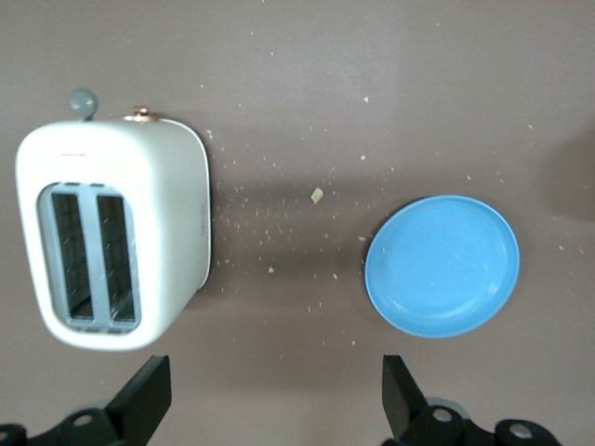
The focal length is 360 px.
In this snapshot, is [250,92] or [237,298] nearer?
[250,92]

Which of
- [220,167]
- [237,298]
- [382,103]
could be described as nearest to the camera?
[382,103]

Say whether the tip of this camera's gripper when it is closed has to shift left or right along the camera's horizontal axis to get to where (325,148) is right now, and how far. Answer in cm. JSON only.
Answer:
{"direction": "right", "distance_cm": 4.2}

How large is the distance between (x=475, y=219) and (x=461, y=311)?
0.438ft

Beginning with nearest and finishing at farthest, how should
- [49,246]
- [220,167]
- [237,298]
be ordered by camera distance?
[49,246] < [220,167] < [237,298]

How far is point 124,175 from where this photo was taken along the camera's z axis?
0.306 m

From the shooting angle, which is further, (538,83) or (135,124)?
(538,83)

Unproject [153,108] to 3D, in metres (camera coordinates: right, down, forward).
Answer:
(-0.181, -0.147, 0.443)

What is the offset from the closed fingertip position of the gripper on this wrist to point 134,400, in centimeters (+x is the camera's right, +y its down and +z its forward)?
(-4.4, -0.5, -4.7)

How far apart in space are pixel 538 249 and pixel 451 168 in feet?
0.549

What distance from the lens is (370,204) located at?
18.42 inches

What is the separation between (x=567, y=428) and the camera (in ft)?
1.828

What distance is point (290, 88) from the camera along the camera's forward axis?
43.1 cm

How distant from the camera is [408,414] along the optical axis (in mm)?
113

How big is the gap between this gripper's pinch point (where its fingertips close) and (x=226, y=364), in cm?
42.1

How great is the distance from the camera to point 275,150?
45.2 centimetres

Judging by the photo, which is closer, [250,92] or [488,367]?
[250,92]

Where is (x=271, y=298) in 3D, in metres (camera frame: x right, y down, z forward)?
(-0.042, 0.102, 0.511)

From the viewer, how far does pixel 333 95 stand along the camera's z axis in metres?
0.432

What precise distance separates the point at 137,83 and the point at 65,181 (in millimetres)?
185

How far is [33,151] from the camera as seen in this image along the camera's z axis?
0.990ft

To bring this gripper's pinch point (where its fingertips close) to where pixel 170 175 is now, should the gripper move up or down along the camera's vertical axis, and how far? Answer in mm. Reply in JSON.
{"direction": "up", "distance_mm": 111}

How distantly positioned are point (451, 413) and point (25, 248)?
0.592m

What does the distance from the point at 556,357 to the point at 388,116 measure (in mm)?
430

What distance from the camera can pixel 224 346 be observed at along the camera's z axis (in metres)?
0.536

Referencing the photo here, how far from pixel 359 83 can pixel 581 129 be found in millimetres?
276

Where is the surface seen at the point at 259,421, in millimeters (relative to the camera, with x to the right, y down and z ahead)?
(-65, 312, 575)
